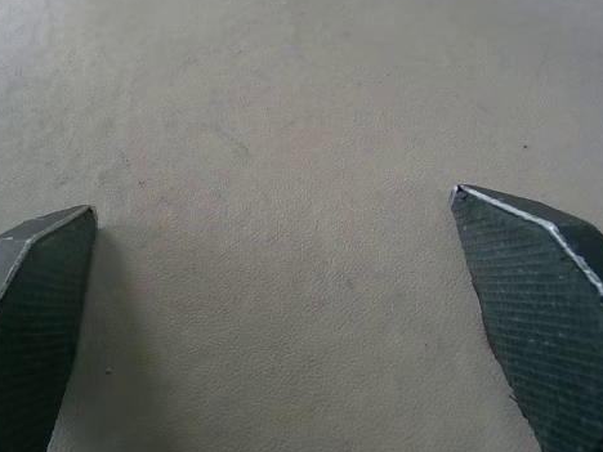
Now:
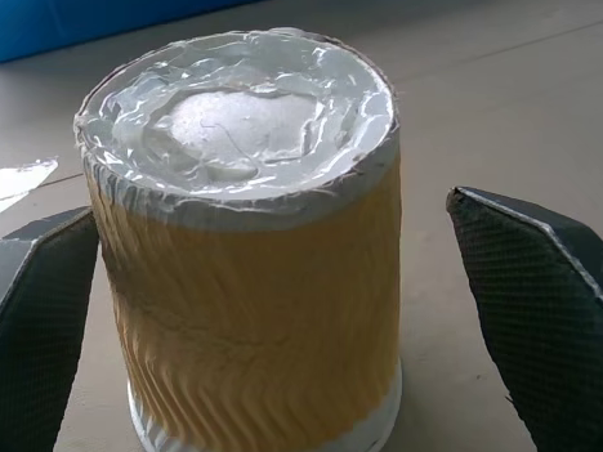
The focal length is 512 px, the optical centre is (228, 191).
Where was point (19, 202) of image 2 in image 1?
out of view
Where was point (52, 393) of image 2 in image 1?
on the gripper
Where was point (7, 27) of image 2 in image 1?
out of view
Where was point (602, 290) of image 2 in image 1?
on the gripper
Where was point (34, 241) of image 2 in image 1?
on the gripper
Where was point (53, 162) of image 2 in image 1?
out of view
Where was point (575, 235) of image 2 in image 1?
on the gripper
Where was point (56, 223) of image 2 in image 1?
on the gripper
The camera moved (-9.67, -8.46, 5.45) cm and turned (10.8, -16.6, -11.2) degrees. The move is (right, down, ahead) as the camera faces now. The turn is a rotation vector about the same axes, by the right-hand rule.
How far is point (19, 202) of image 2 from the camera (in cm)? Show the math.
Match in image 1: out of view, so can't triangulate
Estimated depth ≈ 21.4 cm
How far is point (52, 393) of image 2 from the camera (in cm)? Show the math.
Match in image 1: it moves with the camera, so can't triangulate
Estimated depth ≈ 7.3 cm
